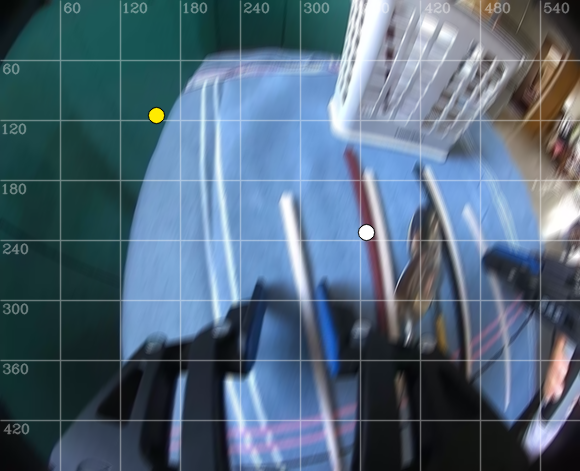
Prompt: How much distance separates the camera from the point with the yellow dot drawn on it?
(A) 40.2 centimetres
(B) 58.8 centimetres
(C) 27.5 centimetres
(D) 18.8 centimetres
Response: (B)

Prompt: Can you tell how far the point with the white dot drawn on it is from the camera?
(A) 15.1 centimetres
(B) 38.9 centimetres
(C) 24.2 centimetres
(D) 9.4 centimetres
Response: (A)

